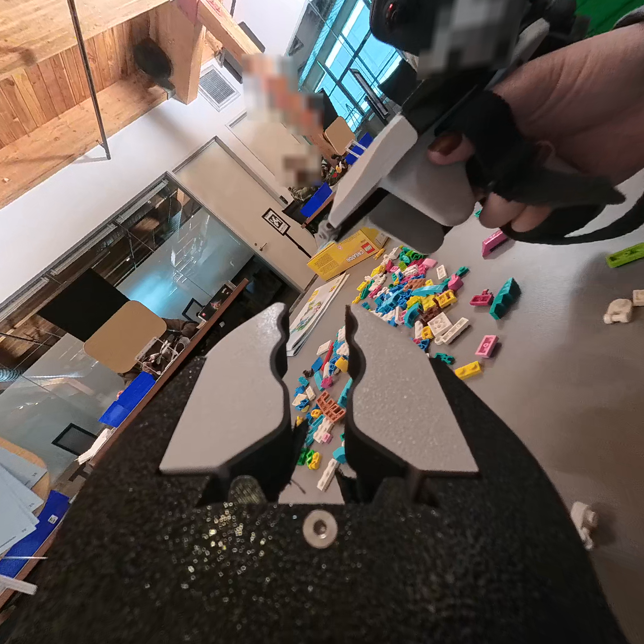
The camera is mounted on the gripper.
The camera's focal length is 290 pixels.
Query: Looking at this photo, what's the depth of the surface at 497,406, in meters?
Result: Roughly 0.16 m.
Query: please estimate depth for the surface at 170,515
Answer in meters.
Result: About 0.05 m from the camera.
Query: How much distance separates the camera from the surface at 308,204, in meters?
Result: Looks like 2.67 m.
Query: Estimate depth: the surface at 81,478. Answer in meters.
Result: Close to 2.72 m.
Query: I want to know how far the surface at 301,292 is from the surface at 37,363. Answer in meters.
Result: Just about 3.19 m.
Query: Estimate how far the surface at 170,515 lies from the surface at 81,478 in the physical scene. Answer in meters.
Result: My estimate is 3.82 m.
